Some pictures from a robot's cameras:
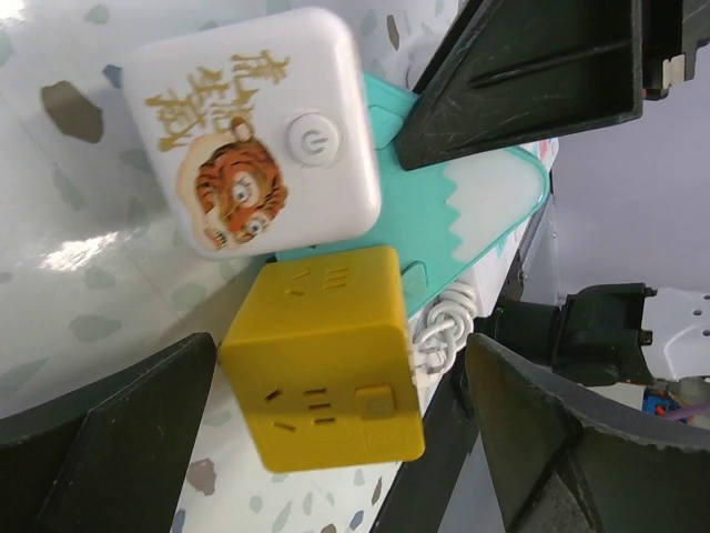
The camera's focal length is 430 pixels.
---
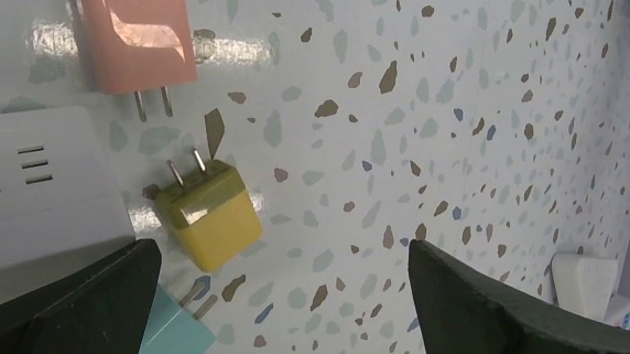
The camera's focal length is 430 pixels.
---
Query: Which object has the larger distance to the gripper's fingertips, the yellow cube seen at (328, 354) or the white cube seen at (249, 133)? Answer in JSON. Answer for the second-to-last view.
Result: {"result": "white cube"}
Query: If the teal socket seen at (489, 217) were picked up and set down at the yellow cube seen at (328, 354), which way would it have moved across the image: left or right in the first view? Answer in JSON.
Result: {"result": "left"}
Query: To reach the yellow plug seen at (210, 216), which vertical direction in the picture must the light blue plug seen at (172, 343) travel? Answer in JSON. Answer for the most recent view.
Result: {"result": "up"}
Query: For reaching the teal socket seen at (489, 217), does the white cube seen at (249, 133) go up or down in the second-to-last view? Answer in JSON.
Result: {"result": "down"}
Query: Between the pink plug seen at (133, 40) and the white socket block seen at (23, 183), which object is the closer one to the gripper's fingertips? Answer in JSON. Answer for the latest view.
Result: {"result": "white socket block"}
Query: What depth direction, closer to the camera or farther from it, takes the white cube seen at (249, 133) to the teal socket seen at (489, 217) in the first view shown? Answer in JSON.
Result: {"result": "farther"}
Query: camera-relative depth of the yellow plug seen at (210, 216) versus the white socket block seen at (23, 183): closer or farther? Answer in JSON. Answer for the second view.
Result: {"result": "farther"}
